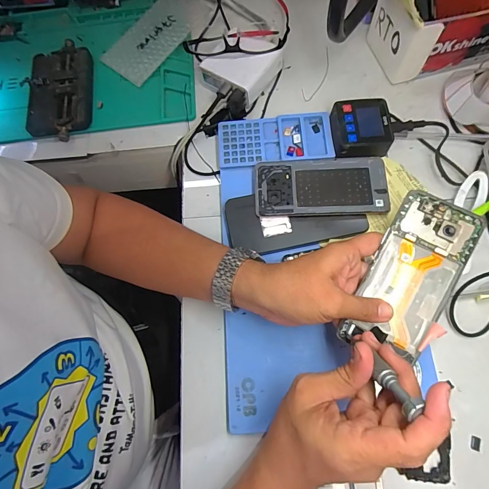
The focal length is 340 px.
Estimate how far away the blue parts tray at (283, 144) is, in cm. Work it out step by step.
Opposite edges: (217, 147), (331, 134)
Actual size parallel to the image plane ≈ 15.2 cm
Size in pixels = sqrt((331 - 217)^2 + (147 - 134)^2) = 115 px
Depth = focal length * actual size / size in pixels = 340 * 15.2 / 115 = 44.9 cm
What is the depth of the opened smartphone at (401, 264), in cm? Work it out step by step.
Opposite edges: (424, 191), (349, 340)
Actual size parallel to the image plane ≈ 15.7 cm
Size in pixels = sqrt((424 - 349)^2 + (340 - 191)^2) = 167 px
Depth = focal length * actual size / size in pixels = 340 * 15.7 / 167 = 32.0 cm
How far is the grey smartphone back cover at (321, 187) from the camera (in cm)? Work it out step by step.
Opposite edges: (254, 189), (387, 185)
Actual size parallel to the image plane ≈ 16.3 cm
Size in pixels = sqrt((387 - 254)^2 + (189 - 185)^2) = 133 px
Depth = focal length * actual size / size in pixels = 340 * 16.3 / 133 = 41.7 cm
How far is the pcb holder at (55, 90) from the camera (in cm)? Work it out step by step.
Opposite edges: (66, 39), (60, 140)
Actual size parallel to the image plane ≈ 15.2 cm
Size in pixels = sqrt((66 - 60)^2 + (140 - 39)^2) = 101 px
Depth = focal length * actual size / size in pixels = 340 * 15.2 / 101 = 51.2 cm
